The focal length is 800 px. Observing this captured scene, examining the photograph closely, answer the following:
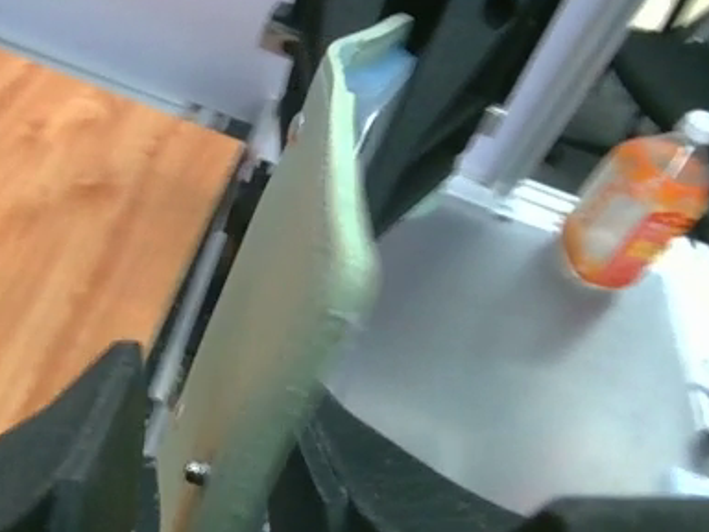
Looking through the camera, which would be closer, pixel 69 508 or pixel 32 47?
pixel 69 508

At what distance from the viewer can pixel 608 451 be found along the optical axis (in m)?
0.774

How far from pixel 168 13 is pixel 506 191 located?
0.445 metres

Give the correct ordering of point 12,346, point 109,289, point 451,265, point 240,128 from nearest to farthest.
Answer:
point 12,346
point 109,289
point 451,265
point 240,128

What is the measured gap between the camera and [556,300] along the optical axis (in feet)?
2.944

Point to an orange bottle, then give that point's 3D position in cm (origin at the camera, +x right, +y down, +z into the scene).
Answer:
(637, 196), at (27.0, -6.9, 84.6)

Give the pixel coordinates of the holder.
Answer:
[290,298]

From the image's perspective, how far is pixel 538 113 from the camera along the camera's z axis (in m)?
0.916

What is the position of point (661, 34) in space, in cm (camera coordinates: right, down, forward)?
(88.7, -68.8, 255.4)

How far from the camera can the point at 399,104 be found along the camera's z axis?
0.197m

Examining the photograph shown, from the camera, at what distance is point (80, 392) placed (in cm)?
10.8

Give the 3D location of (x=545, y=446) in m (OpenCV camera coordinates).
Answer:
(0.162, 0.158, 0.749)

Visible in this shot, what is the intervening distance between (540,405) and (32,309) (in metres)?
0.467

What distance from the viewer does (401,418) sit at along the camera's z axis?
707 mm

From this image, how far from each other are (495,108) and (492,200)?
73.9 cm

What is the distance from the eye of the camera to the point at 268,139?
896mm

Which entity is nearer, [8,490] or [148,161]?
[8,490]

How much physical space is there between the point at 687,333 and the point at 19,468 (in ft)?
3.068

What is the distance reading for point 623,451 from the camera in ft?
2.563
